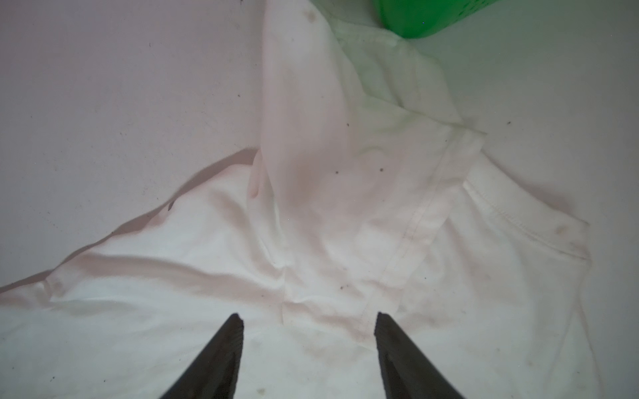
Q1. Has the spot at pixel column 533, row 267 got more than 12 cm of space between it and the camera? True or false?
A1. True.

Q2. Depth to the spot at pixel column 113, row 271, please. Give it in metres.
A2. 0.230 m.

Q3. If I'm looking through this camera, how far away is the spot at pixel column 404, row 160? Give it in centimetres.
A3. 18.6 cm.

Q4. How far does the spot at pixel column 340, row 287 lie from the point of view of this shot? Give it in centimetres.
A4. 19.5 cm.

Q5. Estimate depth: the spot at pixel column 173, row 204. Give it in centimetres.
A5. 21.8 cm.

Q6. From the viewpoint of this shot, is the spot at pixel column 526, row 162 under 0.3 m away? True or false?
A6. True.

